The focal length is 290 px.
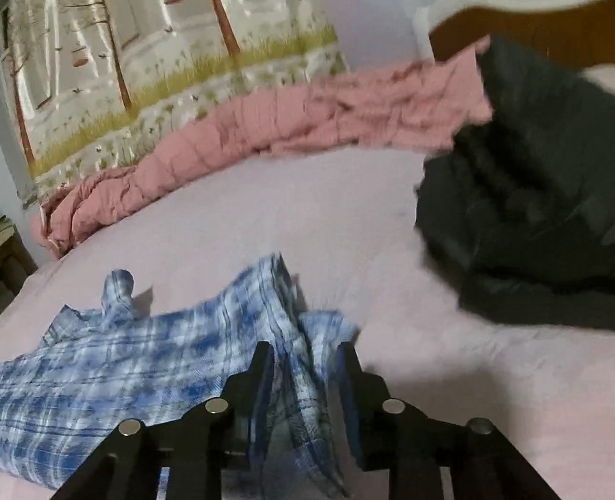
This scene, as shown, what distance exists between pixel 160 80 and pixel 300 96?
0.61 metres

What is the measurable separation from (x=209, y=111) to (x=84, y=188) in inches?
22.10

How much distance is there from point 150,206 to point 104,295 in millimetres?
635

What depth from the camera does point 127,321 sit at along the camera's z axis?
0.838 feet

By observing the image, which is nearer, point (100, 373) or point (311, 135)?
point (100, 373)

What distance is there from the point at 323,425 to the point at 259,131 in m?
0.82

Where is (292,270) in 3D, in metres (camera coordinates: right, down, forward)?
(-0.014, 0.020, 0.282)

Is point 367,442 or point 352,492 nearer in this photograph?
point 367,442

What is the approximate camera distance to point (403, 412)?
0.07 m

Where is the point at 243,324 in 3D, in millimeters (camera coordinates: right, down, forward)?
(-45, 52, 198)

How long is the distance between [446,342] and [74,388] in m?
0.32

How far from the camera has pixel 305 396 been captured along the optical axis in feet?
0.42

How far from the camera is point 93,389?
186 millimetres

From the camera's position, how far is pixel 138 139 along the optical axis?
103.3 cm

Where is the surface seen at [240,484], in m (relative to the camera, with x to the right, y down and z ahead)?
(-0.028, 0.097, 0.091)

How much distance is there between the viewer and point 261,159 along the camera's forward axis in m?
0.81

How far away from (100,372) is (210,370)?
129mm

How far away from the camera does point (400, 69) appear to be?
62.8 centimetres

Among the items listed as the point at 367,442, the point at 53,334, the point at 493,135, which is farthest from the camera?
the point at 53,334

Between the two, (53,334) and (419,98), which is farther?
(419,98)

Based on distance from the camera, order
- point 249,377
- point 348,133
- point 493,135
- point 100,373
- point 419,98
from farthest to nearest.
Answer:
point 348,133 > point 419,98 > point 100,373 > point 493,135 > point 249,377

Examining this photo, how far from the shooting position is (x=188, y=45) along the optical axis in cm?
85.0

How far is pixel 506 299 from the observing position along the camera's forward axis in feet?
0.45
